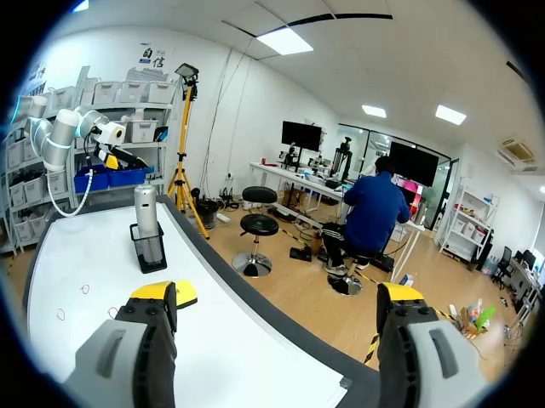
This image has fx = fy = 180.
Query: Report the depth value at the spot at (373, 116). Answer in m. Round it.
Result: 4.15 m.
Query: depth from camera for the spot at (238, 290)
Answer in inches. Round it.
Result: 14 in.
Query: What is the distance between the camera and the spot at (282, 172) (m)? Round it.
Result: 2.24 m.
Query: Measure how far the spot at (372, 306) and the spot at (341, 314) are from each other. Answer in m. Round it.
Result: 0.36 m.
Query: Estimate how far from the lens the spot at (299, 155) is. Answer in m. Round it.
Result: 2.56 m.
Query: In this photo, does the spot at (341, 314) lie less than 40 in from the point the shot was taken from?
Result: Nope.
